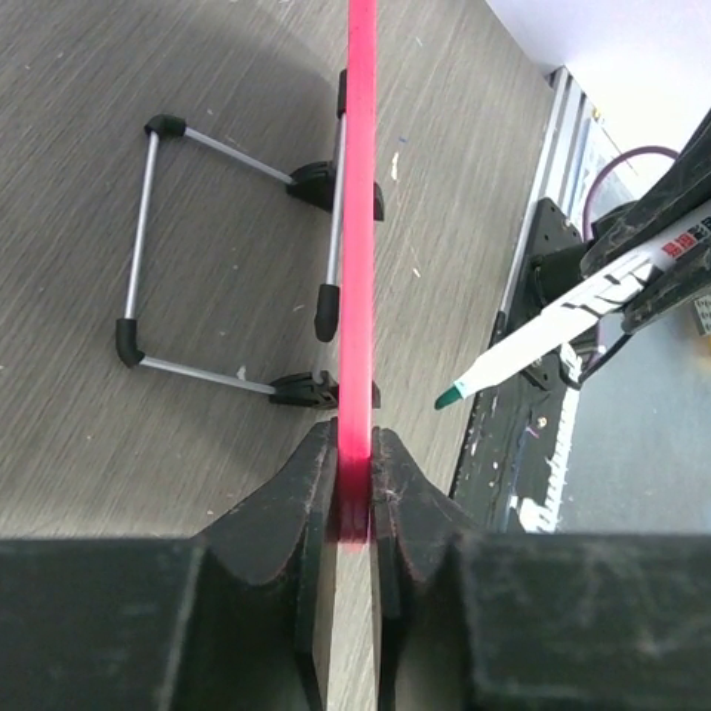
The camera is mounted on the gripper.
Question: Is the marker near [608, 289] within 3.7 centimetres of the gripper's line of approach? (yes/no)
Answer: no

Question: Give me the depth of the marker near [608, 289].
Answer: 15.5 centimetres

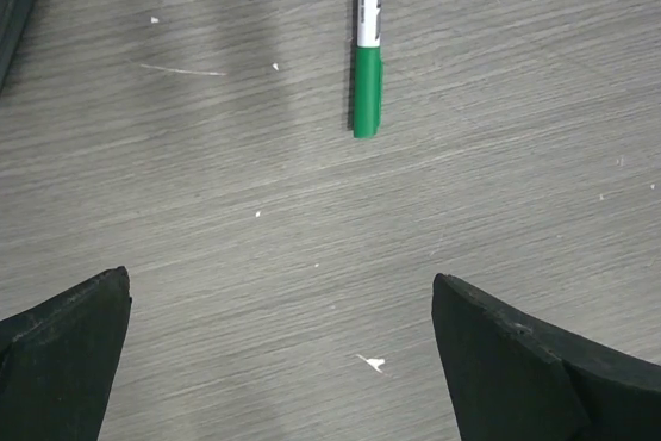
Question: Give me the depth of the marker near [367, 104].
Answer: 24.2 centimetres

